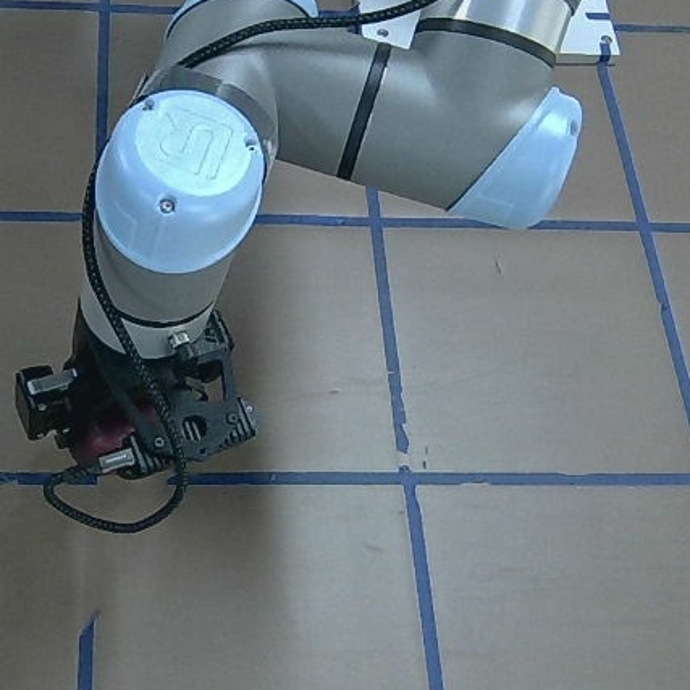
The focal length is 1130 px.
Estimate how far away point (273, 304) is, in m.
0.938
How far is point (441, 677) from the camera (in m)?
0.792
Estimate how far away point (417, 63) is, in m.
0.576
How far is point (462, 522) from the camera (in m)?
0.848
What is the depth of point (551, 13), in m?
0.567
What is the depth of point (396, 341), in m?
0.927
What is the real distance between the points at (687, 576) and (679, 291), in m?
0.249
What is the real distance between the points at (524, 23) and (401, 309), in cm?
40.3
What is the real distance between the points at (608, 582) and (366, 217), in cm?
35.7
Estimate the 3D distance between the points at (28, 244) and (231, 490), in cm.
27.3
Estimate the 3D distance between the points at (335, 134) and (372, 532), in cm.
37.4
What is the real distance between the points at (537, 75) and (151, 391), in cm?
27.6
